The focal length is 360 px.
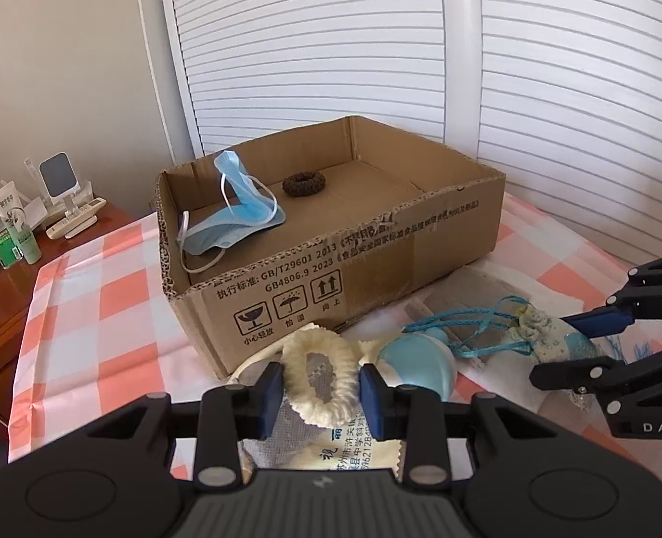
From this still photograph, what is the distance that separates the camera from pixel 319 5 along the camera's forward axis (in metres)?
0.496

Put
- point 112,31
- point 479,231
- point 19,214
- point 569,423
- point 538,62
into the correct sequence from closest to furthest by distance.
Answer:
point 569,423, point 479,231, point 538,62, point 19,214, point 112,31

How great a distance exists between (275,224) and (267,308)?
15.0 centimetres

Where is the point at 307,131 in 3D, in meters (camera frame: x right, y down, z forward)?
(-0.028, -0.170, 0.421)

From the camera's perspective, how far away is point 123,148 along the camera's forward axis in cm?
82.1

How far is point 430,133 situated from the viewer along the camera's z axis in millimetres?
523

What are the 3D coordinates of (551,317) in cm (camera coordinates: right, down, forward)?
(13.7, 2.9, 19.2)

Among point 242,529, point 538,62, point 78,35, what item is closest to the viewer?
point 242,529

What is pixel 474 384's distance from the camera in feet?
0.671

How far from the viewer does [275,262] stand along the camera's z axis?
19.2 centimetres

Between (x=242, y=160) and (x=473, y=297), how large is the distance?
30.0 centimetres

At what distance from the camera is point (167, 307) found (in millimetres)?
289

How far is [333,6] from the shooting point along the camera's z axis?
483 mm

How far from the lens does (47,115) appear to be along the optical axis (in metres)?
0.611

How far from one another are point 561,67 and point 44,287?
26.65 inches

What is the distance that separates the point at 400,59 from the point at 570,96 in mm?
263

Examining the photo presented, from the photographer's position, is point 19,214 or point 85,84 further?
point 85,84

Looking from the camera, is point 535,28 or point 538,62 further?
point 538,62

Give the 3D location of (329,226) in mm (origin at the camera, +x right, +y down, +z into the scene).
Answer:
(-1, -39, 329)

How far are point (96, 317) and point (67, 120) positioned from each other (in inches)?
28.15

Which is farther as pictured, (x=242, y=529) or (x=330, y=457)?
(x=330, y=457)

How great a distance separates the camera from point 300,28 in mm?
548

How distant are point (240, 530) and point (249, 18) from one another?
0.799m
